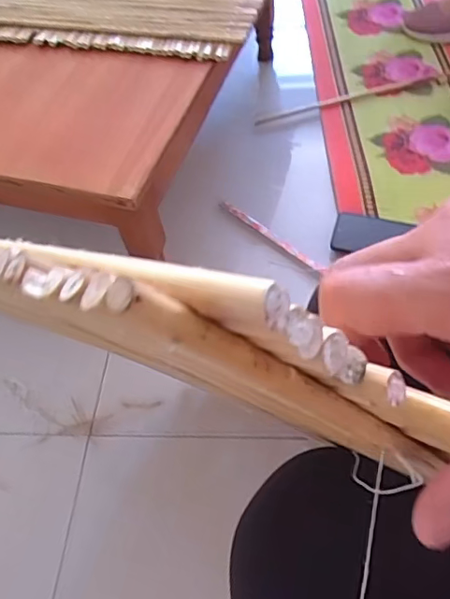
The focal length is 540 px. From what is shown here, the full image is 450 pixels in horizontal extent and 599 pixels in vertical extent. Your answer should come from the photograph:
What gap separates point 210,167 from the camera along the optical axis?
3.769 feet

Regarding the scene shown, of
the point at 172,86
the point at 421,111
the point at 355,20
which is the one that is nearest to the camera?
the point at 172,86

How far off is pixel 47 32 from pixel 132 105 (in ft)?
0.777

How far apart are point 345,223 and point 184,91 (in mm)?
325

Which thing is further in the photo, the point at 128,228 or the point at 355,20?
the point at 355,20

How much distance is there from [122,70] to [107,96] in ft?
0.224

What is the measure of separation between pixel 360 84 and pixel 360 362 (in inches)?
41.87

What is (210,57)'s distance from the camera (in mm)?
769

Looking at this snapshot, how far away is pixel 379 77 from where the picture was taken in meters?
1.056

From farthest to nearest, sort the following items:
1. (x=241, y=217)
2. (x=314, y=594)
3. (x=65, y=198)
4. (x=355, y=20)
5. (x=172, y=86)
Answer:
1. (x=355, y=20)
2. (x=241, y=217)
3. (x=172, y=86)
4. (x=65, y=198)
5. (x=314, y=594)

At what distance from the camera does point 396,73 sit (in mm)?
1054

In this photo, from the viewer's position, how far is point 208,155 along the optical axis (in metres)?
1.138

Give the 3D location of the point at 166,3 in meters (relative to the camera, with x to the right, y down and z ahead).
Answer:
(-0.097, -0.483, 0.835)

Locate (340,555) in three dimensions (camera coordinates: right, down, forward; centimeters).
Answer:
(5.3, 11.6, 25.5)

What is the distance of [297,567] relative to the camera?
257 millimetres

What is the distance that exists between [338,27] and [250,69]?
0.233 m

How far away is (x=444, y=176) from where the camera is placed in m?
0.895

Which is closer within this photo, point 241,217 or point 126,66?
point 126,66

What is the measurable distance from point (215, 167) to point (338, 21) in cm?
46.3

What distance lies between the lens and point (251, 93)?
1201mm

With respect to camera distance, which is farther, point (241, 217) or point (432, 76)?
point (432, 76)

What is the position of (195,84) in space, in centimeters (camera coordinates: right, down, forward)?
(-4.2, -31.0, 74.7)

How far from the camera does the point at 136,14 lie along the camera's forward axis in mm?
823
